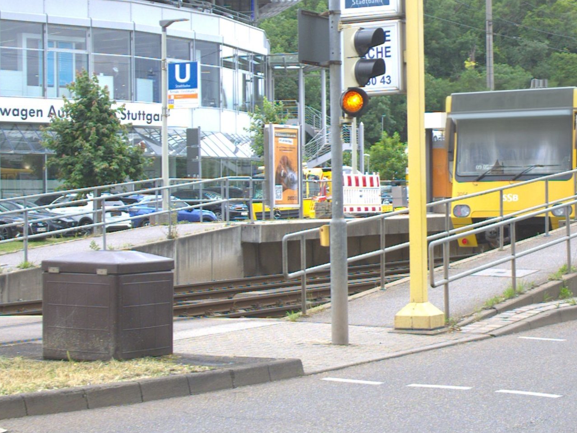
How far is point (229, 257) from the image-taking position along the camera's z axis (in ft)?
94.7

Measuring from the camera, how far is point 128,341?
1178 cm

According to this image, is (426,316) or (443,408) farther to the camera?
(426,316)

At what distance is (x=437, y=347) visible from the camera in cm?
1443

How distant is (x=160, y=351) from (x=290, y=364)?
104 cm

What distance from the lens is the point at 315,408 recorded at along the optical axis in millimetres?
10354

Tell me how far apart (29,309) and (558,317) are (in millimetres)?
6808

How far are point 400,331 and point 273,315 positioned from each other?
10.2ft

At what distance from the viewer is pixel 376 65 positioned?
555 inches

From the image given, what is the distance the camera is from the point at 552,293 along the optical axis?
1851 centimetres

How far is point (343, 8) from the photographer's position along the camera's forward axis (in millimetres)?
14316

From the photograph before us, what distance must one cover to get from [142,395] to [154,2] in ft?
199

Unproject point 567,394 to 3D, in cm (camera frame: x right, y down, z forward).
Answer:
(205, 130, 1134)

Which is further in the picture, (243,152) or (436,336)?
(243,152)

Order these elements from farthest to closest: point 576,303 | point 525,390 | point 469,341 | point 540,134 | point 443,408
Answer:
point 540,134
point 576,303
point 469,341
point 525,390
point 443,408

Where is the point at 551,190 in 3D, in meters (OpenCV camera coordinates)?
(4.85, -0.48, 28.37)

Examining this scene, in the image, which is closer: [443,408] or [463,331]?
[443,408]

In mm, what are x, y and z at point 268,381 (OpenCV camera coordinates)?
(-147, 1221, 11480)

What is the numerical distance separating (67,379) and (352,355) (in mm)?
3566

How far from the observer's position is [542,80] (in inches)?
1147

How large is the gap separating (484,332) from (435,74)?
2.67 m

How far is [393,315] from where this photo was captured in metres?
16.9

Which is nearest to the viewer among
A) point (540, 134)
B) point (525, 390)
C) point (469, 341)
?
point (525, 390)
